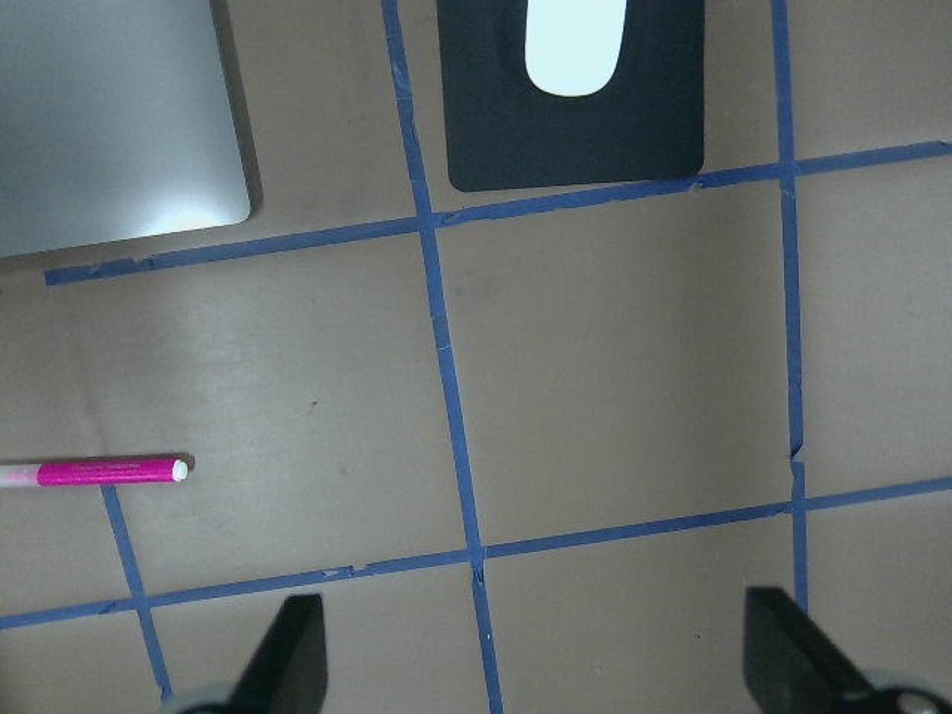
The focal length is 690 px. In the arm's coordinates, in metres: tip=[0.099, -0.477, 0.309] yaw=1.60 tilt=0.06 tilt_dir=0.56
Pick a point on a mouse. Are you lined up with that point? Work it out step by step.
Mouse: pixel (573, 36)
Going straight down, the gripper lands at: (483, 368)
Offset right in the image ≈ 0.058 m
Offset up in the image ≈ 0.205 m
Image right, in the arm's axes = (cos(yaw), sin(yaw)) = (cos(1.60), sin(1.60)) = (-0.029, 1.000)
Image up, in the arm's axes = (-sin(yaw), cos(yaw)) = (-1.000, -0.029)
Move = offset right × image right + offset up × image up = 0.058 × (-0.029, 1.000) + 0.205 × (-1.000, -0.029) = (-0.207, 0.052) m
New position = tip + move = (0.099, -0.477) + (-0.207, 0.052) = (-0.108, -0.425) m
Length of the move = √((-0.207)² + 0.052²) = 0.213 m
Lined up (within 0.02 m)? 0.213 ≥ 0.02, so no
